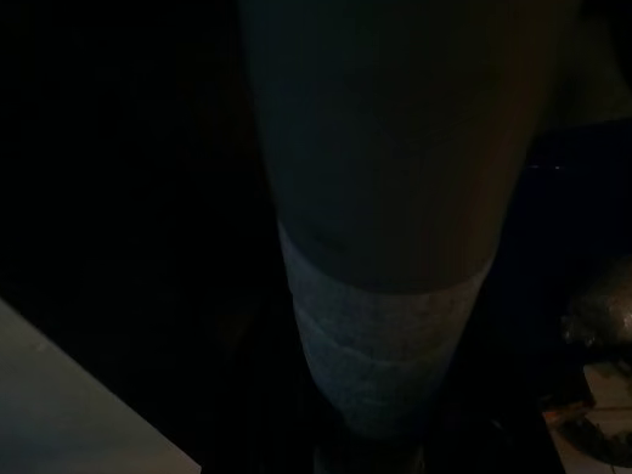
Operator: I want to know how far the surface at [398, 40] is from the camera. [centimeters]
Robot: 4.1 cm
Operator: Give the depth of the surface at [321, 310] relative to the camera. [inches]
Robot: 2.3 in
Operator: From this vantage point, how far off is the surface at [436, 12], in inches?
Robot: 1.5 in
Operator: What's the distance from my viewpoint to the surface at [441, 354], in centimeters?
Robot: 6.2 cm
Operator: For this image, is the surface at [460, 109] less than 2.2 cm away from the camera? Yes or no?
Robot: No
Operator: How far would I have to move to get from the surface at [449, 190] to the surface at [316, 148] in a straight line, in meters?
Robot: 0.014 m
